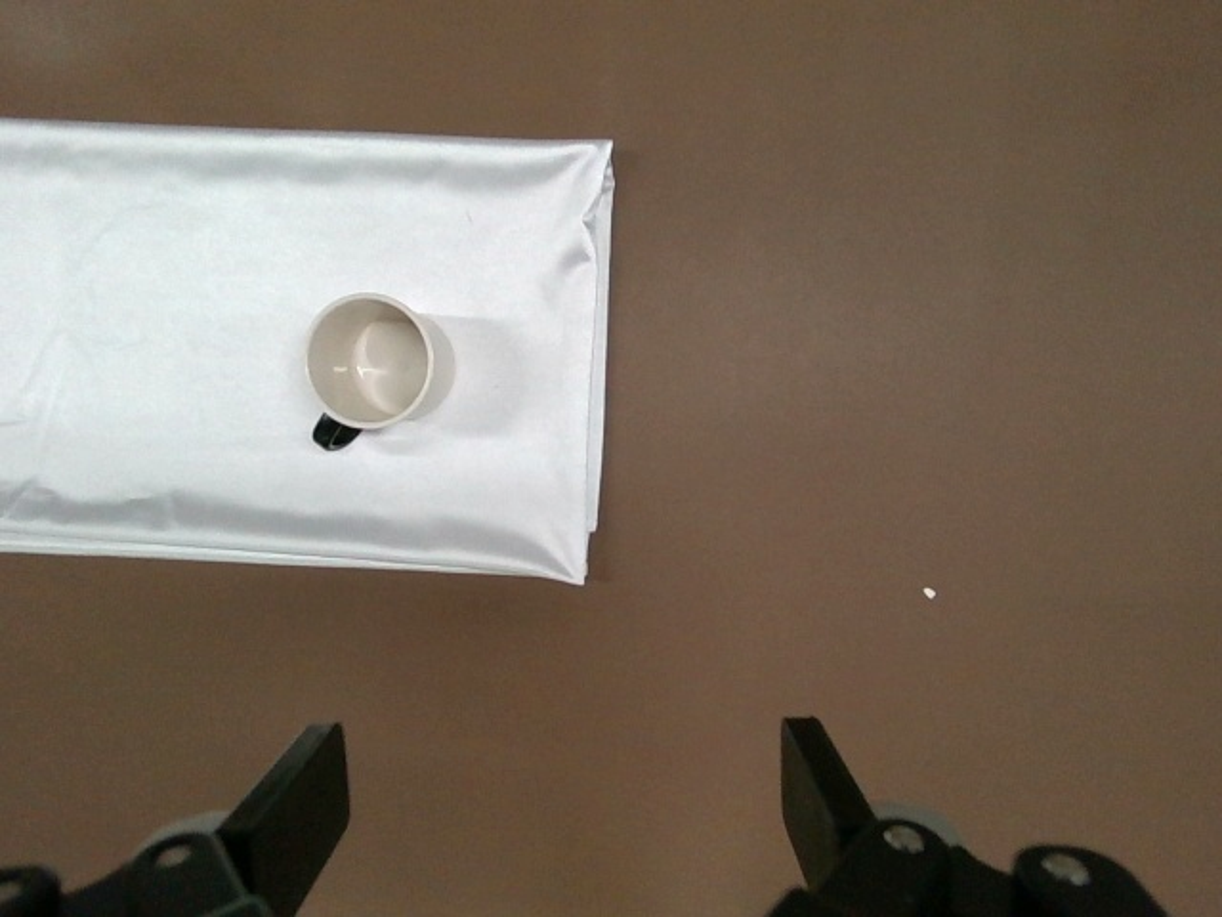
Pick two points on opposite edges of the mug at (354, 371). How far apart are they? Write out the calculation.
Real size ≈ 10.0 cm
Opposite edges: (308, 371), (434, 371)
Size in pixels = 434 − 308 = 126 px
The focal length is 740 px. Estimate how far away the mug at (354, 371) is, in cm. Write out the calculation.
Distance from the camera = focal length × real size ÷ size in pixels = 740 × 10.0 ÷ 126 = 58.7 cm
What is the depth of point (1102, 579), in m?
0.604
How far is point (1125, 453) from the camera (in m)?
0.595
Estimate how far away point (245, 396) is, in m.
0.607
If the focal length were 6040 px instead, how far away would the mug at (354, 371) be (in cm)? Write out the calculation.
Distance from the camera = focal length × real size ÷ size in pixels = 6040 × 10.0 ÷ 126 = 479.4 cm
